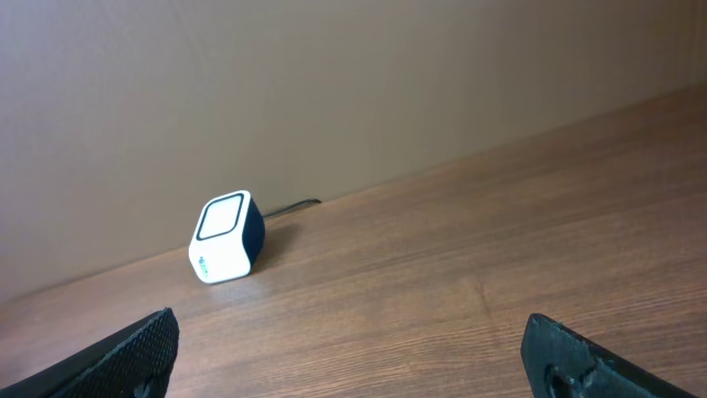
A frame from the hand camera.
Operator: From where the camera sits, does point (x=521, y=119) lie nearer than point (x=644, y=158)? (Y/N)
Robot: N
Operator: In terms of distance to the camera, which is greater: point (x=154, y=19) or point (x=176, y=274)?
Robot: That would be point (x=176, y=274).
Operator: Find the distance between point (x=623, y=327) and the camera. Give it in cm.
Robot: About 25.7 centimetres.
